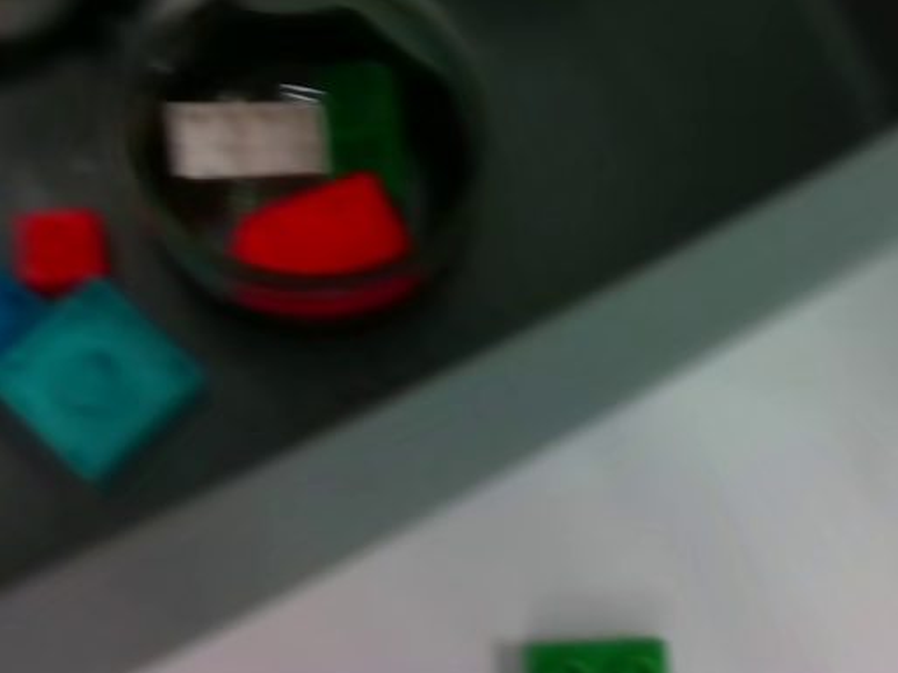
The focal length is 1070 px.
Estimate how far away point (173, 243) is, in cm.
20.8
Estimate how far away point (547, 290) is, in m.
0.262
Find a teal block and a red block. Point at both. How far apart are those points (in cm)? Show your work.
Teal block: at (97, 378), depth ≈ 22.9 cm
Red block: at (60, 248), depth ≈ 23.4 cm
Difference in the image plane ≈ 3.0 cm
Depth difference = 23.4 - 22.9 = 0.5 cm
Distance = sqrt(difference in the image plane^2 + depth difference^2) = sqrt(3.0^2 + 0.5^2) = 3.0 cm
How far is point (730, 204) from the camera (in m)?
0.277
